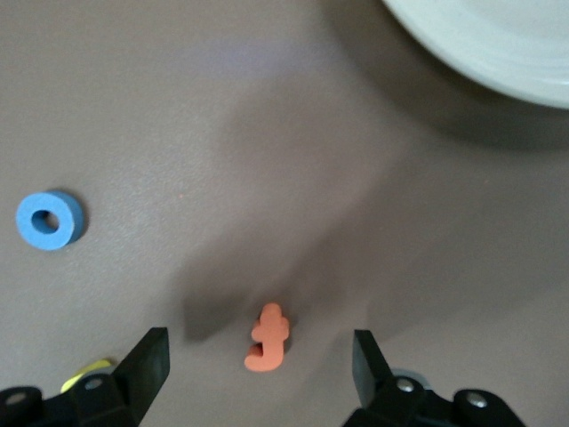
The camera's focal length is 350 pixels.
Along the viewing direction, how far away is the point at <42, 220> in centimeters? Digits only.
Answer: 14.9
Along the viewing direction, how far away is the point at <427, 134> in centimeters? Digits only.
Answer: 14.3
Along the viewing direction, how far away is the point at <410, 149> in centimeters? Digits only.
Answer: 14.4
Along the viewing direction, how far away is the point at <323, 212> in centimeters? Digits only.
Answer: 15.0
